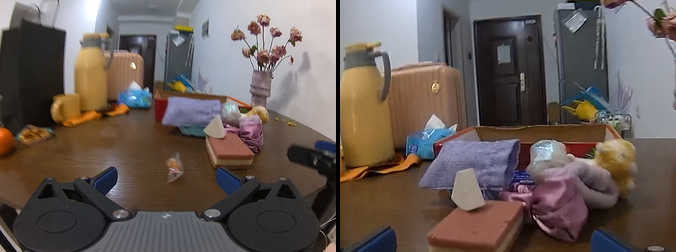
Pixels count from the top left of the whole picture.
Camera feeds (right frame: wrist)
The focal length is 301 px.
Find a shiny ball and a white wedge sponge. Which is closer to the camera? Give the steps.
Shiny ball: at (545, 152), depth: about 39.5 cm
White wedge sponge: at (467, 190), depth: about 32.1 cm
Comparison: 32.1 < 39.5
Answer: white wedge sponge
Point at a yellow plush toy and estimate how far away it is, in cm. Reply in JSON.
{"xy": [617, 160], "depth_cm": 34.7}
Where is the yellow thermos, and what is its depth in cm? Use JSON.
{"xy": [364, 110], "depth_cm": 66.5}
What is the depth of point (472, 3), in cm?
470.1
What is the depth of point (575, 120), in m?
3.165
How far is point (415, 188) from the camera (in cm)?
51.0
